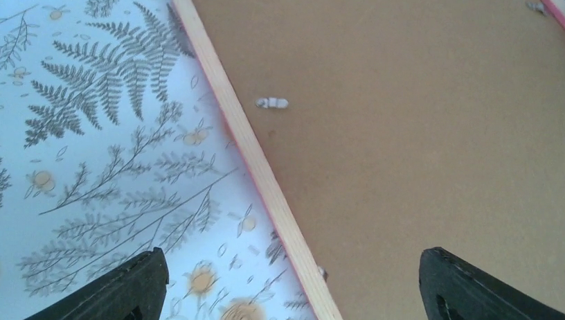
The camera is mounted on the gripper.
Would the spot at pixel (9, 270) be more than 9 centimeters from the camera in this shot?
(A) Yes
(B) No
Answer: A
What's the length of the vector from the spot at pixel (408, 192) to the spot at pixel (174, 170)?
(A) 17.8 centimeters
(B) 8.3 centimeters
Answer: A
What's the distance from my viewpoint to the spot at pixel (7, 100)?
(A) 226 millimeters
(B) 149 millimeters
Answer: A
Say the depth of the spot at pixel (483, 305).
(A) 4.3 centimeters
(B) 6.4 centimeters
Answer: B
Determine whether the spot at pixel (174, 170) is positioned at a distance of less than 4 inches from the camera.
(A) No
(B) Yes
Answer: A
